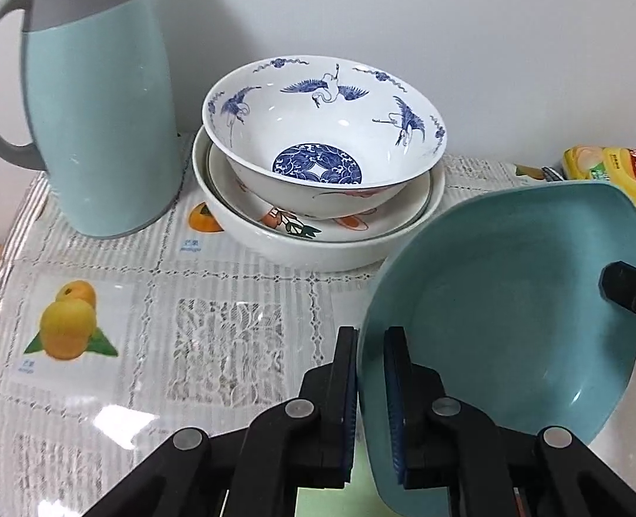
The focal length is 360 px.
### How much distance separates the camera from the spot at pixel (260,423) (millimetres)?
73

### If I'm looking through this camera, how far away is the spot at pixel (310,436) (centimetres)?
7.4

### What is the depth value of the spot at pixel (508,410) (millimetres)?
137

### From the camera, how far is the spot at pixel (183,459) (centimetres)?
6.3

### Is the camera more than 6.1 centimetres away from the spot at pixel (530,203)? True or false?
True.

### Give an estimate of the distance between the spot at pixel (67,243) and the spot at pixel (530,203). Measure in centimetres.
33.1

